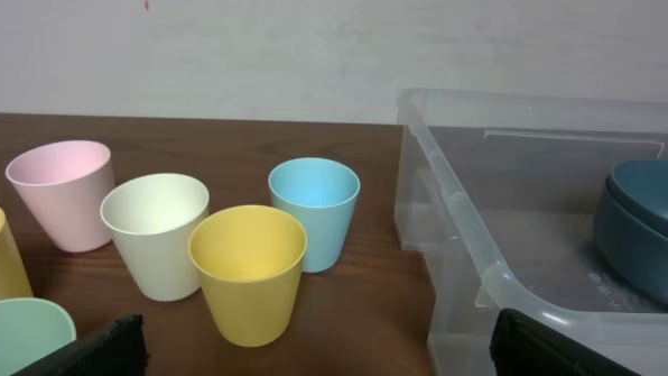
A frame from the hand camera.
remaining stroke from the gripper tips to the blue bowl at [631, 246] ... 0.188 meters
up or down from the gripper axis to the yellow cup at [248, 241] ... down
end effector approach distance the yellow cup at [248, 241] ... 0.166 meters
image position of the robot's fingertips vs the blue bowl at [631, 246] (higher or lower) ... lower
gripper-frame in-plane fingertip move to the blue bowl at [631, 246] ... right by 0.272 meters, down by 0.097 meters
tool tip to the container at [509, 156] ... 0.357 meters
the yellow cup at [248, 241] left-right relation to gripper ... left
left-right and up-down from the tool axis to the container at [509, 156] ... right by 0.205 meters, down by 0.051 meters
